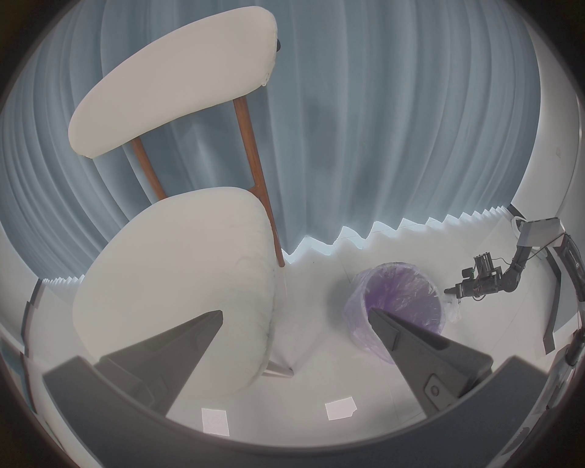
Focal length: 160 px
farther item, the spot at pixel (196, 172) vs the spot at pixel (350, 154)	spot at pixel (350, 154)
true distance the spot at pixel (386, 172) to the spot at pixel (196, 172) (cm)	64.0
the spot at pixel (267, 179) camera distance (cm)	47.6
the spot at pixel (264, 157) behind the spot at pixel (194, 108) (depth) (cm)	18.7
